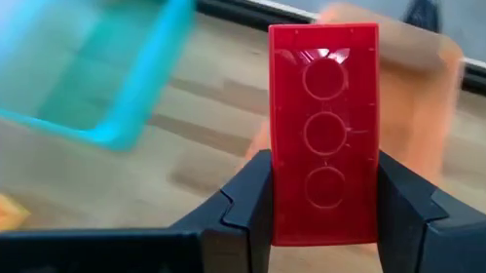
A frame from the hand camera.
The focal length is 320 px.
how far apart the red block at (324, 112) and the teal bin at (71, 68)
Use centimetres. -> Approximately 34cm.
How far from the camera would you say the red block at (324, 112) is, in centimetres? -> Looks like 9cm.
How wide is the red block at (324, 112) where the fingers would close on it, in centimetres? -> 3cm, roughly.
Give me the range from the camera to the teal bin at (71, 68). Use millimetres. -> It's about 329mm away.
